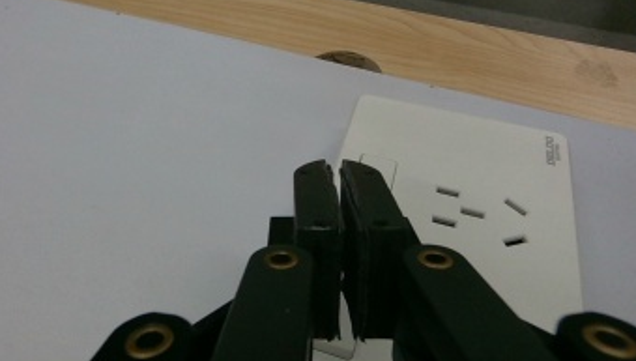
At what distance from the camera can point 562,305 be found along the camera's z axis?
4.94 inches

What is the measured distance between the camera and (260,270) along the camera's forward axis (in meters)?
0.068

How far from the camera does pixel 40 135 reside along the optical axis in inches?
7.57

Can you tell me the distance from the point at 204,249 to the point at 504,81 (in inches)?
8.02

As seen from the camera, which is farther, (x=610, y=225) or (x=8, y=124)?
(x=8, y=124)

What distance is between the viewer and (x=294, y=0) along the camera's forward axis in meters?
0.302

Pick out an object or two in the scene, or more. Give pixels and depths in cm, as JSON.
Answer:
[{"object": "white power strip", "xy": [500, 225], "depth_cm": 14.1}]

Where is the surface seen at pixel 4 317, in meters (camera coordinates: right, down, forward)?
(-0.113, 0.050, 0.142)

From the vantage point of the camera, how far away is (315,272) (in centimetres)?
7.3

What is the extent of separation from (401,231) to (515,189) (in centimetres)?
9.2

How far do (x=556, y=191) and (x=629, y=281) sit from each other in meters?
0.045

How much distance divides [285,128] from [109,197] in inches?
3.36

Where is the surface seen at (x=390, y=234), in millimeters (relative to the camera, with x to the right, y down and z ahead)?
(13, 10, 75)

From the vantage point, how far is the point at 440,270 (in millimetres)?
68

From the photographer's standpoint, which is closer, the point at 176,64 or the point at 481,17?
the point at 176,64

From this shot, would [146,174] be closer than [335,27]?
Yes

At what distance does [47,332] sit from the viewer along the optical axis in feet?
0.458

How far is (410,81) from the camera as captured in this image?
0.219m
